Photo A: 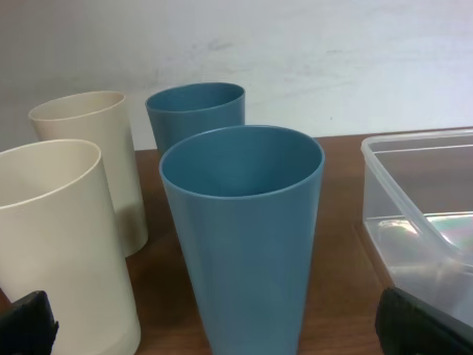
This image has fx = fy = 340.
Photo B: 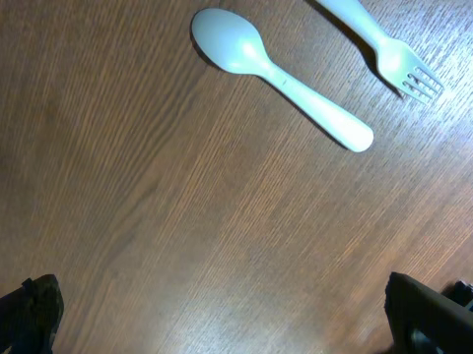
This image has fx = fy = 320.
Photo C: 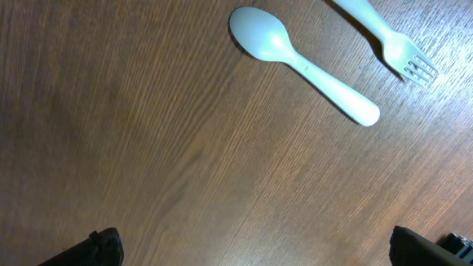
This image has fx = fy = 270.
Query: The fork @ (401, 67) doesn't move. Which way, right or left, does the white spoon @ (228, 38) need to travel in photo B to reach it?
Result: right
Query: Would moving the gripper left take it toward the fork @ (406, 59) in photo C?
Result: no
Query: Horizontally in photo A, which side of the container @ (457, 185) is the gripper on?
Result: left
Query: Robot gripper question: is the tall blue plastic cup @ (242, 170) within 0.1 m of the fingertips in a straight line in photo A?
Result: no
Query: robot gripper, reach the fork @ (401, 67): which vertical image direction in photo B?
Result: up
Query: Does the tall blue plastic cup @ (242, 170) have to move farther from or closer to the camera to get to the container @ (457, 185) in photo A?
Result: farther
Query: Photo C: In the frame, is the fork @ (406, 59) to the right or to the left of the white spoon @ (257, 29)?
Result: right
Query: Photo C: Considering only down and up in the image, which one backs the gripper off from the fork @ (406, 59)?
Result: down
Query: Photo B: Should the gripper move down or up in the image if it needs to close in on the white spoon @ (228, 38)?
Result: up
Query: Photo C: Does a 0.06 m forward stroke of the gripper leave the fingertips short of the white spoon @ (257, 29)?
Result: yes
